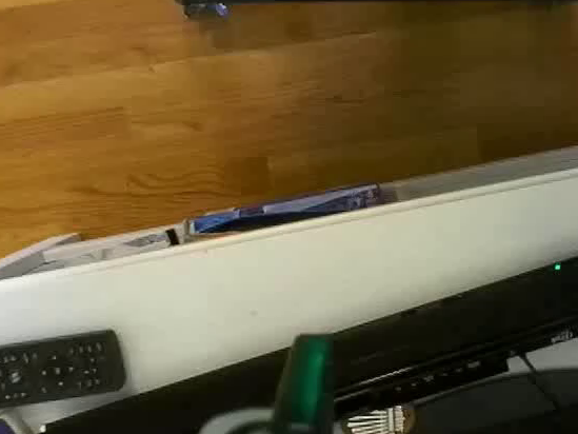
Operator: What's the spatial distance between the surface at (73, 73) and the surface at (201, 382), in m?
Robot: 0.831 m
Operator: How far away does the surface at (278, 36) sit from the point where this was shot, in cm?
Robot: 130.0 cm from the camera.
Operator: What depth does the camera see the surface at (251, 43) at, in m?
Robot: Maybe 1.309 m.
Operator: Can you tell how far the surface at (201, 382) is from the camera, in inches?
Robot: The depth is 26.8 in.
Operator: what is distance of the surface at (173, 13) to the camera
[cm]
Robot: It's 132.0 cm away.
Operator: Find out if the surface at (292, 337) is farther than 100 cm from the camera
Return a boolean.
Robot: false
